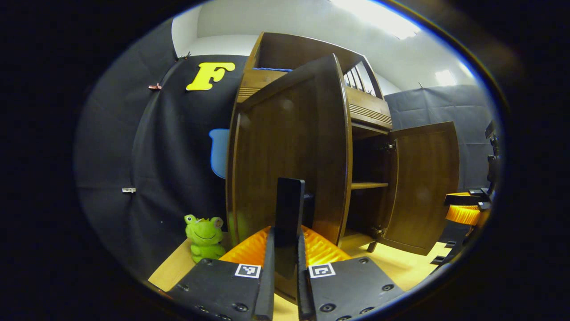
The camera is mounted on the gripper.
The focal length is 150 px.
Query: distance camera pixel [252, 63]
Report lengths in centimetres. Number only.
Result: 38.7
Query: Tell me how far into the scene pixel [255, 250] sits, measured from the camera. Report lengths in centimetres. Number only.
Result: 8.5
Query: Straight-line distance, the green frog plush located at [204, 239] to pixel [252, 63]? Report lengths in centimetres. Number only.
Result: 71.6
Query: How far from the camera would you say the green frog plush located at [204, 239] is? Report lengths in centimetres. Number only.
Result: 35.8
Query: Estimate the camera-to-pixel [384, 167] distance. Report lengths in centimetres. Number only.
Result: 46.7
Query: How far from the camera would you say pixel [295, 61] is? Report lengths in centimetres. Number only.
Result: 65.4
